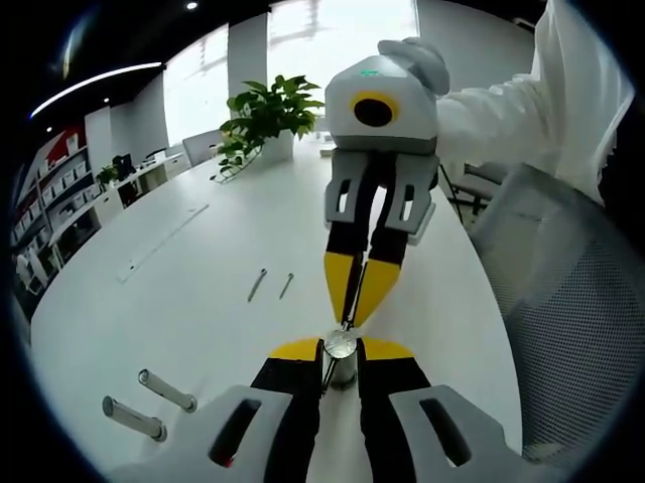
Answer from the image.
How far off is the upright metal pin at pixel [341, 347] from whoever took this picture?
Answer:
~11.9 cm
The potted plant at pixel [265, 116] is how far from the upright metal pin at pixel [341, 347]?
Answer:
~80.4 cm
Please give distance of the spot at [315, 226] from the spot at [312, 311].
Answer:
~17.2 cm
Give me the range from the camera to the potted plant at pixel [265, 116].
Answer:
~65.1 cm
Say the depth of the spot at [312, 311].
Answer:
~21.5 cm
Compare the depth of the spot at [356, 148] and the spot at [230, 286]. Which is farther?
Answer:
the spot at [230, 286]
